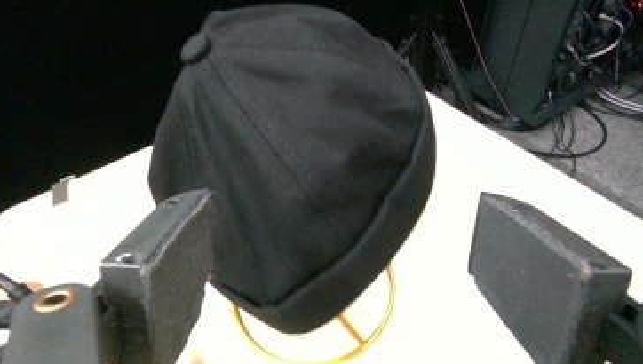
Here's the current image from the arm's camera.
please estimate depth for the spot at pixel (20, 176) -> About 41.4 in.
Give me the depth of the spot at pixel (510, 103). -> About 56.3 in.
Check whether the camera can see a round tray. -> Nope.
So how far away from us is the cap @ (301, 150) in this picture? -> About 6.6 in.
